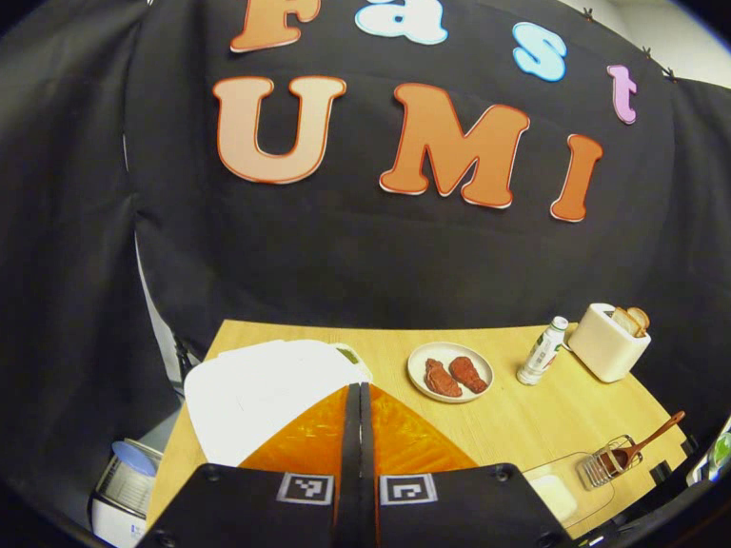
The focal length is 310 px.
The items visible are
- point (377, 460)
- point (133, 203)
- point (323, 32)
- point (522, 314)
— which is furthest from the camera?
point (522, 314)

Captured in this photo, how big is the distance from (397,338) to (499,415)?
31.2 centimetres

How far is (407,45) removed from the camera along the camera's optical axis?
0.457 metres

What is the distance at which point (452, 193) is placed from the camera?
62.3 centimetres

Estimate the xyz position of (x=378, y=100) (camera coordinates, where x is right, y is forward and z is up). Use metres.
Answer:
(0.027, 0.518, 0.394)

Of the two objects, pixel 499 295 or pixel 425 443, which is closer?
pixel 425 443

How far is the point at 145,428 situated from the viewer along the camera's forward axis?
0.752 m

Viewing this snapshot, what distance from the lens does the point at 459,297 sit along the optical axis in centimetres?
75.7

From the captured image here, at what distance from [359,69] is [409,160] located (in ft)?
0.806

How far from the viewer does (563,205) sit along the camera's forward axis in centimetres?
64.7

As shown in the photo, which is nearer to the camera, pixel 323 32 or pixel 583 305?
pixel 323 32

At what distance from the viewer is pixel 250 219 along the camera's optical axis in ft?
2.049

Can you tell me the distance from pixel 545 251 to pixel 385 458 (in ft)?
2.602

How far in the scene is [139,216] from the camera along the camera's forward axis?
0.669 meters

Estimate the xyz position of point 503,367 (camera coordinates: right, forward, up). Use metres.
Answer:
(0.298, 0.586, -0.234)

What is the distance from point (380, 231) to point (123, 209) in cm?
70.6

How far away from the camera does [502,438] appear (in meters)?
0.390

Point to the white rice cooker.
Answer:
[258, 392]
